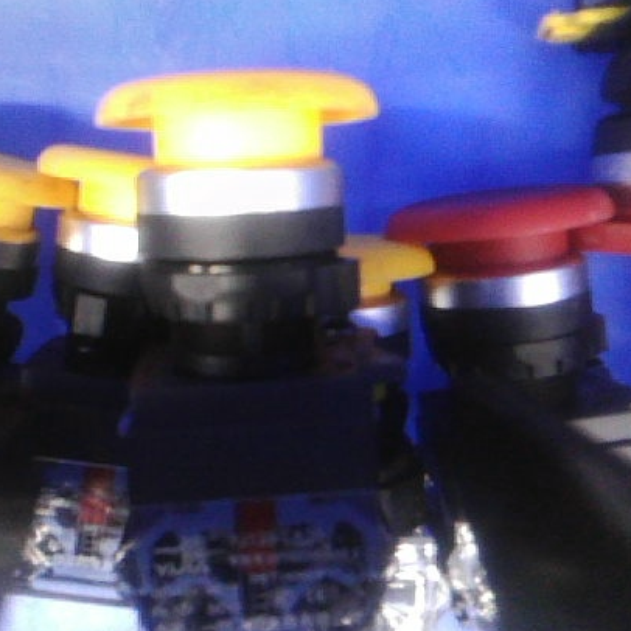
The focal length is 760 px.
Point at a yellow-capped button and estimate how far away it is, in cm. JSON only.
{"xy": [244, 117], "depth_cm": 9.6}
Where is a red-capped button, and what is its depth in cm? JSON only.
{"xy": [510, 227], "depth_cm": 12.2}
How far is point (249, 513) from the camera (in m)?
0.099
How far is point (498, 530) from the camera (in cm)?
9.9
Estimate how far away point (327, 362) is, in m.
0.102
